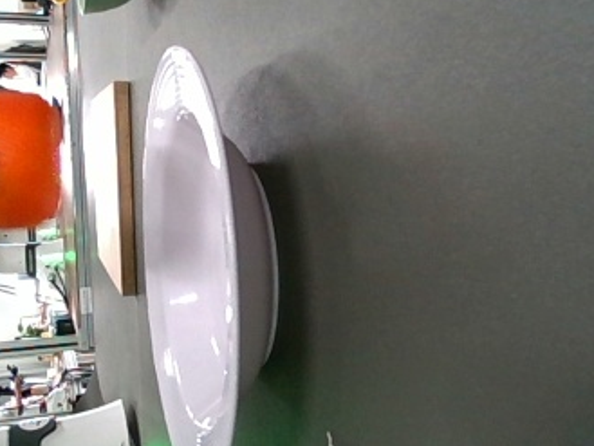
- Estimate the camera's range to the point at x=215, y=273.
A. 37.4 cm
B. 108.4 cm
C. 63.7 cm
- A. 37.4 cm
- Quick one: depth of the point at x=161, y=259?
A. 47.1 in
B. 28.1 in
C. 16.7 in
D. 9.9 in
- C. 16.7 in
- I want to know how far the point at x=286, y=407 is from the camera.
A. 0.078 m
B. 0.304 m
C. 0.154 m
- B. 0.304 m
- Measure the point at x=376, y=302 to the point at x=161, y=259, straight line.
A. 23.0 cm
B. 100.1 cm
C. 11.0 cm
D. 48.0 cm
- A. 23.0 cm
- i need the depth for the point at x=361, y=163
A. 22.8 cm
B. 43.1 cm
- A. 22.8 cm
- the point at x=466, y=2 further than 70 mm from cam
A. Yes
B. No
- A. Yes
